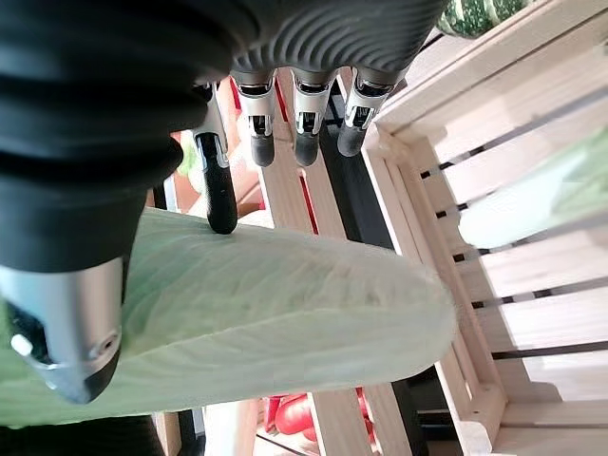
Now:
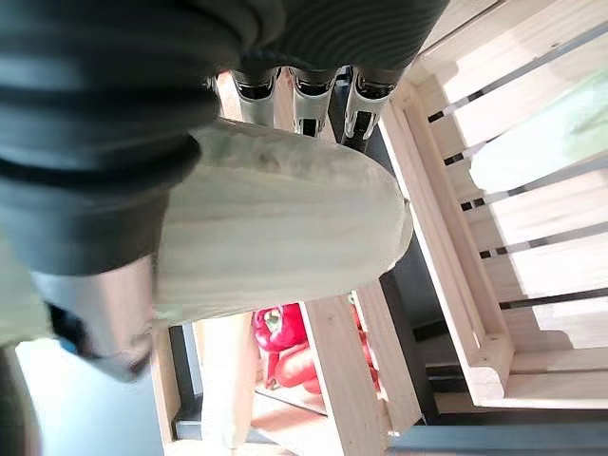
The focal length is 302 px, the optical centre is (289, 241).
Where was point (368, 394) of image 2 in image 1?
[362, 447]
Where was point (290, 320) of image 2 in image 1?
hidden
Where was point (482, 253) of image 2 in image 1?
[474, 303]
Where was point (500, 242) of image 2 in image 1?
[490, 294]
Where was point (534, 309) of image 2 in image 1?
[524, 360]
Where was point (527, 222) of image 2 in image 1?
[514, 277]
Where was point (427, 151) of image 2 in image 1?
[420, 205]
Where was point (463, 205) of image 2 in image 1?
[455, 257]
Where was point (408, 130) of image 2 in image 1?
[401, 187]
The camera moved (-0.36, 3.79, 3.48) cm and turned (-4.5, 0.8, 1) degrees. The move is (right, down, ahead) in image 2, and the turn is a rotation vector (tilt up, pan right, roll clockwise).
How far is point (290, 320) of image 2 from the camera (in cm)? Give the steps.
In image 1: hidden, so can't triangulate
Estimated depth: about 42.9 cm
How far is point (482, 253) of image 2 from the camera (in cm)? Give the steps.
In image 1: (474, 303)
Lens distortion: small
With the camera's turn undone = (474, 303) rotated by (4.5, -0.8, -1) degrees = (467, 275)
Disparity in y = 275 - 253 = 22 px
Pixels from centre = 275 - 241 = 34 px
Depth = (focal length * move down - pixels from centre * move ahead) / disparity = (302 * 3.79 - 34 * 3.48) / 22 = (1144.58 - 118.32) / 22 = 1026.26 / 22 = 46.6 cm
